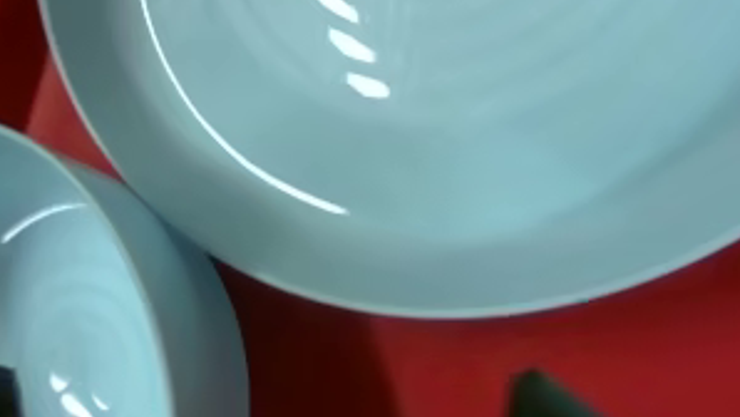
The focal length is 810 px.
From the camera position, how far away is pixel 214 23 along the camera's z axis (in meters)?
0.184

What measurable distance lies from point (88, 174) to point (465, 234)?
7.5cm

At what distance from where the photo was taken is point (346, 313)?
0.176 metres

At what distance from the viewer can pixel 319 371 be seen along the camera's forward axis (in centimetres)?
17.8

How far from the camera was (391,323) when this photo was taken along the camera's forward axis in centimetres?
17.2

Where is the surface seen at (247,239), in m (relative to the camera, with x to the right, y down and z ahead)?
(-0.025, 0.006, 0.165)

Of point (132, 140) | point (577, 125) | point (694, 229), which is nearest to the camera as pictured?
point (694, 229)

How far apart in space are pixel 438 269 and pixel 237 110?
6.0cm

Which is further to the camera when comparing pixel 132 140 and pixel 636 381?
pixel 132 140

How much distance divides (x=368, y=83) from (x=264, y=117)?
0.025 meters

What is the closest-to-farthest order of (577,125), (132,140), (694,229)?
(694,229) → (577,125) → (132,140)

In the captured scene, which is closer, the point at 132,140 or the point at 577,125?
the point at 577,125

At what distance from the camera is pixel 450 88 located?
6.45 inches

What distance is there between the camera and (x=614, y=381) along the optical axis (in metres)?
0.157

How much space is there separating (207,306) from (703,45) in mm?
103

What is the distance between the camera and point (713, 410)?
0.497 ft

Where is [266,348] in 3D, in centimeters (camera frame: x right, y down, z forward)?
(-2.3, 3.1, 18.2)

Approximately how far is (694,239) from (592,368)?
0.120 feet

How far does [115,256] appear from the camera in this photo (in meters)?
0.195

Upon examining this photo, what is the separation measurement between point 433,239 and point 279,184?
37mm

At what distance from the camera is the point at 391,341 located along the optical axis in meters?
0.172

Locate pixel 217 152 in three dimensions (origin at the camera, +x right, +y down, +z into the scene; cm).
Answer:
(-3.5, -1.3, 17.9)

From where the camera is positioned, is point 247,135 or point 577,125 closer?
point 577,125
